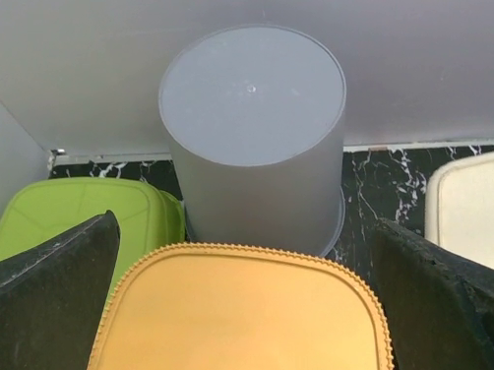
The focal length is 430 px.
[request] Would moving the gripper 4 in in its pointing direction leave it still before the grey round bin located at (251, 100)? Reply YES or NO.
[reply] YES
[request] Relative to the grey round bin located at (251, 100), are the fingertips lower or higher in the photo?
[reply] lower
